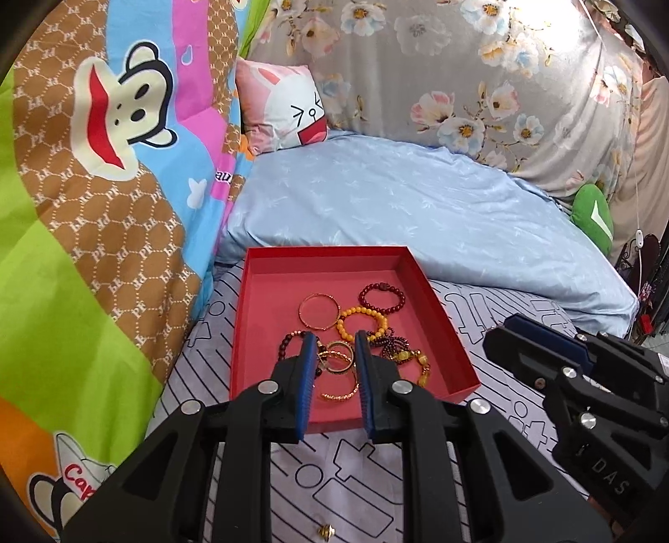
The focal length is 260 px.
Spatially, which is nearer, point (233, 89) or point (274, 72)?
point (233, 89)

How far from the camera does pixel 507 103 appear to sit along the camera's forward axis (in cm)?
73.1

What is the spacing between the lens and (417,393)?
0.242 ft

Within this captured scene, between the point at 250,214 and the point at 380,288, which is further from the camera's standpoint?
the point at 250,214

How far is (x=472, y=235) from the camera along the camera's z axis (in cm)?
48.1

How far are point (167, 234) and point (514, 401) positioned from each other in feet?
1.560

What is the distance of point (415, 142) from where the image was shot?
99.3 cm

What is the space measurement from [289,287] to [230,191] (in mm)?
252

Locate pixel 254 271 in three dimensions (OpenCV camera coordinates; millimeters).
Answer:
(-117, -1, 368)

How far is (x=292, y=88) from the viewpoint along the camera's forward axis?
0.677 meters

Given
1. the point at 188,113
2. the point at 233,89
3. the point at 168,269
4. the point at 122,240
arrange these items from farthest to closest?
the point at 233,89 → the point at 188,113 → the point at 168,269 → the point at 122,240

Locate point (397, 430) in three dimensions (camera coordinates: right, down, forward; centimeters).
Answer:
(1.9, 4.8, 6.5)

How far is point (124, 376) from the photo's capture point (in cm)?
17.3

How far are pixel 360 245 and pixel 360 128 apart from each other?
818 mm

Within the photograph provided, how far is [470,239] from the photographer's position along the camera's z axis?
1.535 ft

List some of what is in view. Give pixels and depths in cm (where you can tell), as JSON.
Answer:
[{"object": "floral cloth", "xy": [481, 75], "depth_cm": 67.7}, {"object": "yellow bead bracelet", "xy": [363, 324]}, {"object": "striped grey bedsheet", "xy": [376, 480], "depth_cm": 18.0}, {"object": "bunny cushion", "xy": [289, 109], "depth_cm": 68.8}, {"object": "bright monkey-print blanket", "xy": [105, 188]}, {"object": "dark red bead bracelet", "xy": [383, 295]}]

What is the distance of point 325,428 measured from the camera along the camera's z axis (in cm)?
20.5

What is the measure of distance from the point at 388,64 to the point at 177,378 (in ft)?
3.668
